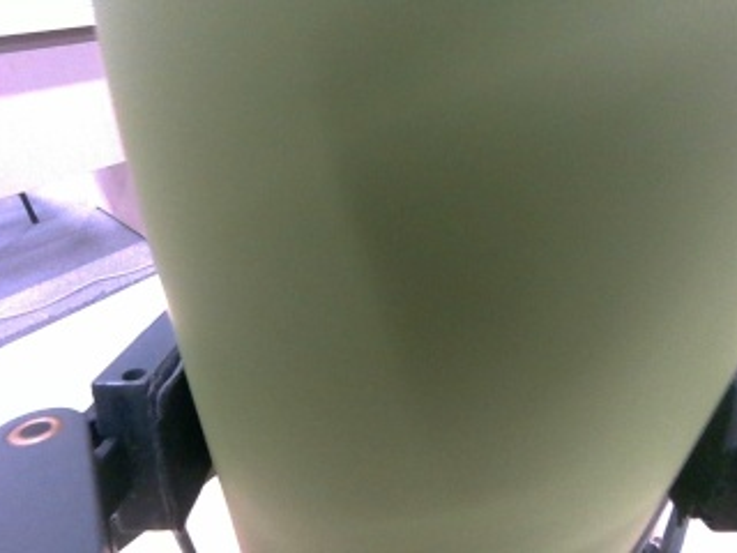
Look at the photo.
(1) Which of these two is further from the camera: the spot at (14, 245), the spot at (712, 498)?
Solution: The spot at (14, 245)
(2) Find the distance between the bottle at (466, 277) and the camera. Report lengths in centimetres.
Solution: ~4.4 centimeters
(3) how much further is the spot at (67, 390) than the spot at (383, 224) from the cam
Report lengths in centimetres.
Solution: ~23.0 centimeters
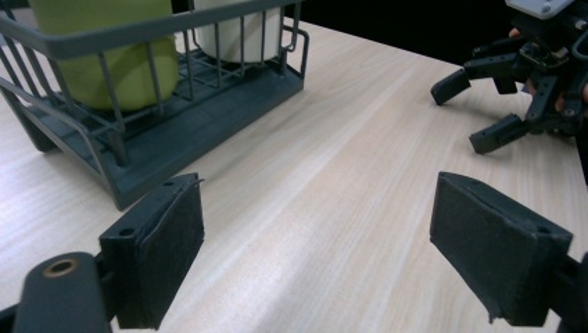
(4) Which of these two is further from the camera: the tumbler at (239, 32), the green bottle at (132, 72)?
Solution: The tumbler
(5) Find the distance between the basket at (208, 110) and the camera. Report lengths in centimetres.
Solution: ~25.0 centimeters
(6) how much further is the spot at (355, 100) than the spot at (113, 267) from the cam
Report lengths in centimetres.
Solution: ~27.5 centimeters
